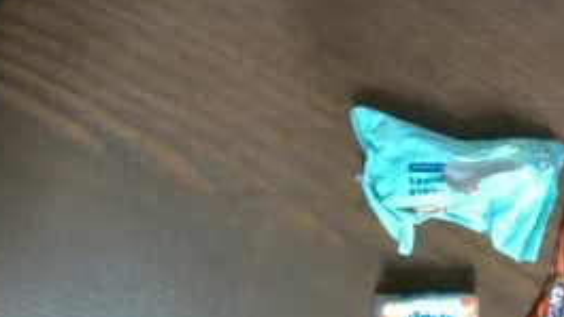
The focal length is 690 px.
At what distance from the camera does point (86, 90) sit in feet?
1.230

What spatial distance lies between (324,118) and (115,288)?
0.138m

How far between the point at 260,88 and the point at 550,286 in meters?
0.194

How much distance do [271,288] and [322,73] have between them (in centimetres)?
11.9

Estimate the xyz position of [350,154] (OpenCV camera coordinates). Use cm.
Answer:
(3.8, -0.2, 38.1)

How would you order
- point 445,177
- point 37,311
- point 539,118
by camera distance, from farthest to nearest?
point 539,118 → point 37,311 → point 445,177

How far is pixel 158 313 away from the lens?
1.203 ft

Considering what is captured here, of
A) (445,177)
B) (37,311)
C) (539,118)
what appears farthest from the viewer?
(539,118)

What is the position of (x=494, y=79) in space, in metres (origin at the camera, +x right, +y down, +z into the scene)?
(0.124, -0.046, 0.390)

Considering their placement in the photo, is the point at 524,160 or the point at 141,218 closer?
the point at 524,160

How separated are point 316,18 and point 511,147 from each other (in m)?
0.128

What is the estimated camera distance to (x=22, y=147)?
1.214 ft

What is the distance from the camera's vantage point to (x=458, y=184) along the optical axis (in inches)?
13.26

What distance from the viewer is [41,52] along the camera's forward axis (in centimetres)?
37.5

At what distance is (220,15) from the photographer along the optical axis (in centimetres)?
38.3

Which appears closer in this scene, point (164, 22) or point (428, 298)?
point (428, 298)

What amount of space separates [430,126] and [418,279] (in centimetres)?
8.7

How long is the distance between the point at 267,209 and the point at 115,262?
80 millimetres

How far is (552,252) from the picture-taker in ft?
1.257

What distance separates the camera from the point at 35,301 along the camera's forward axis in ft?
1.194

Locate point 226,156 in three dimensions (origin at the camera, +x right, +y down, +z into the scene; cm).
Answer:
(-2.7, -0.1, 37.6)

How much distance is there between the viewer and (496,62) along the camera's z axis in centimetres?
39.2

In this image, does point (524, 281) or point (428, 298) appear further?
point (524, 281)
